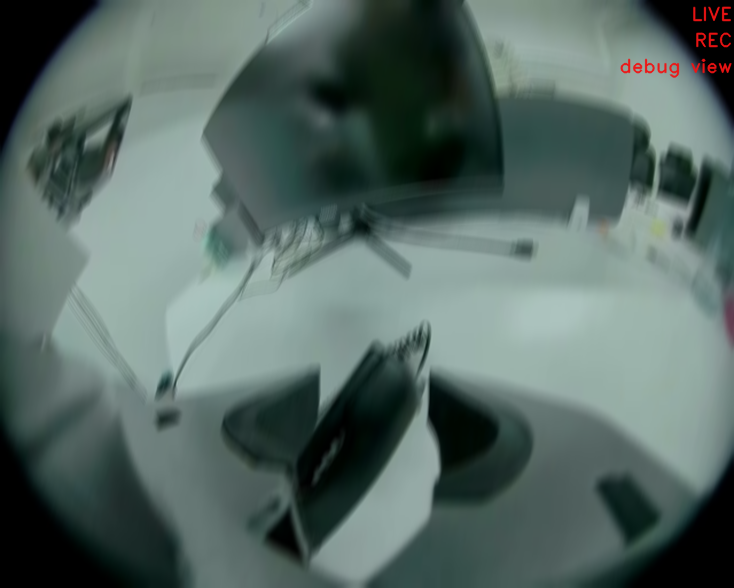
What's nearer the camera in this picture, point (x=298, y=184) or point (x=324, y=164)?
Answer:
point (x=324, y=164)
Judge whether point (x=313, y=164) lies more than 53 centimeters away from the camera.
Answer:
no
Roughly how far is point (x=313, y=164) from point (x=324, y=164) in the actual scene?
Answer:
2.4 centimeters
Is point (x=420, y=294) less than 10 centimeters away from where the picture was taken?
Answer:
no
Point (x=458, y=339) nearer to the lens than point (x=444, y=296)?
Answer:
yes
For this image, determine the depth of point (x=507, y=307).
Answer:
18.7 centimeters
